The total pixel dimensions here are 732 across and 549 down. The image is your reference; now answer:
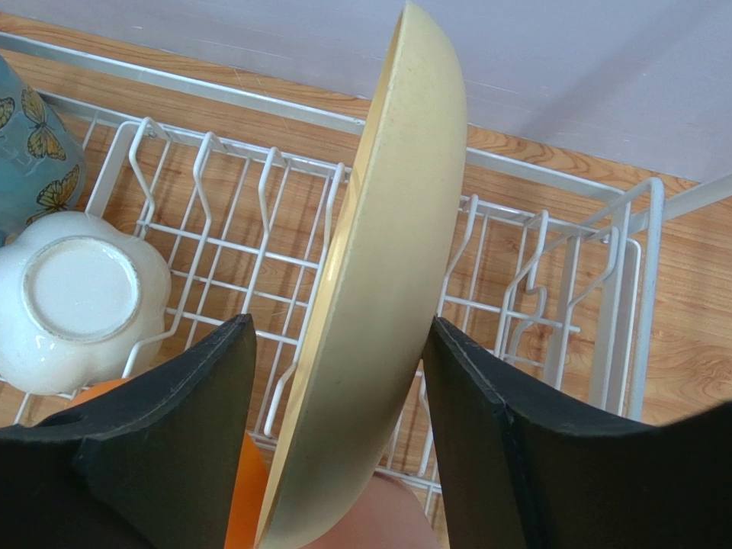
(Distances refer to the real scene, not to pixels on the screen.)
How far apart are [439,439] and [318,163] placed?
203 mm

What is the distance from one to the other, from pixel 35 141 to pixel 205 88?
9.2 centimetres

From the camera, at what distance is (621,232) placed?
257mm

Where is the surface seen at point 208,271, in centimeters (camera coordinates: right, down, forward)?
(-10.9, -0.2, 33.6)

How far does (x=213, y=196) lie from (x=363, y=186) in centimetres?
27.2

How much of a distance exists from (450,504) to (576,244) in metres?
0.239

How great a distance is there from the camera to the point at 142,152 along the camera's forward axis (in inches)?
13.72

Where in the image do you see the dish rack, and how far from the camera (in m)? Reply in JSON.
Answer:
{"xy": [544, 274], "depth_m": 0.358}

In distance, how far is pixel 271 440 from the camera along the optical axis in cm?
31.1

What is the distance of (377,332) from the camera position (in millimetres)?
111

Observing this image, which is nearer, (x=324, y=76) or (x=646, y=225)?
(x=646, y=225)

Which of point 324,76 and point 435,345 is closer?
point 435,345

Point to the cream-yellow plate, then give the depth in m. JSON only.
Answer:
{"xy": [406, 206], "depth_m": 0.110}

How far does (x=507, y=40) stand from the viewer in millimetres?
295

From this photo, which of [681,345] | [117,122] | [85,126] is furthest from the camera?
[681,345]

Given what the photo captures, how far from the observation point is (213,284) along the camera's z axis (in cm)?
33.1

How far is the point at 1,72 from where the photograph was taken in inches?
8.45

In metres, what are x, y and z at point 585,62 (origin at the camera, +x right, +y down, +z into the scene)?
(0.132, -0.127, 0.300)

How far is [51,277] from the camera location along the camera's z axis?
0.725 feet
